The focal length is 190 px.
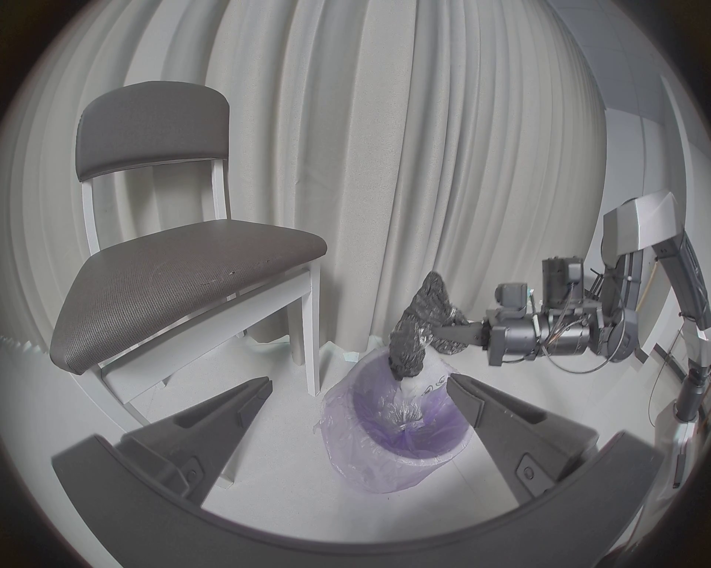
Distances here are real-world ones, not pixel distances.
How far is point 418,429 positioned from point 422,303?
28.9 cm

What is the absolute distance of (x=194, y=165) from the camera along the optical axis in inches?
14.36

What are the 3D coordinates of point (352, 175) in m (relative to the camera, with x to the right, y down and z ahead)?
(-0.005, -0.274, 0.441)

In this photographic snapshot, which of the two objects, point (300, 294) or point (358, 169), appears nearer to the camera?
point (300, 294)

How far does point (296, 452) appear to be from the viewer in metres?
0.35

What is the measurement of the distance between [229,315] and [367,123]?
1.608 feet

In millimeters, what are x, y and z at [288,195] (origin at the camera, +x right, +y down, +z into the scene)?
(-135, -182, 361)

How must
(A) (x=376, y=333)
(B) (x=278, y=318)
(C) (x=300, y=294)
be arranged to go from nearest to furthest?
(C) (x=300, y=294) → (B) (x=278, y=318) → (A) (x=376, y=333)

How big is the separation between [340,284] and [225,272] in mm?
413

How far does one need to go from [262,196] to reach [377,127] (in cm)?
32.1

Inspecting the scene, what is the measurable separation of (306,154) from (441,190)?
34.3cm

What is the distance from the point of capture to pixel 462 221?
23.93 inches

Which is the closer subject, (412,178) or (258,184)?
(258,184)

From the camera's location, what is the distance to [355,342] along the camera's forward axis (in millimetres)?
634

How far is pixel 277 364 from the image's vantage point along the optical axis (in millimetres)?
582

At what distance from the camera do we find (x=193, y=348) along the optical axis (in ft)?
0.54

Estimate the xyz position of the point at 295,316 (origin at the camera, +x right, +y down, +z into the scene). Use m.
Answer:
(-0.157, 0.086, 0.500)

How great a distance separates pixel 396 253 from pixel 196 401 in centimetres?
75.8

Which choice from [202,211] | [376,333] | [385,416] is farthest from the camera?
[376,333]

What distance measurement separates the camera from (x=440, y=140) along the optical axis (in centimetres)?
38.0

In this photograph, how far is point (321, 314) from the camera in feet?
1.94

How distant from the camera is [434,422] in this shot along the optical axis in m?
0.32

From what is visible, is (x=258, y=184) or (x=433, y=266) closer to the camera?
(x=258, y=184)
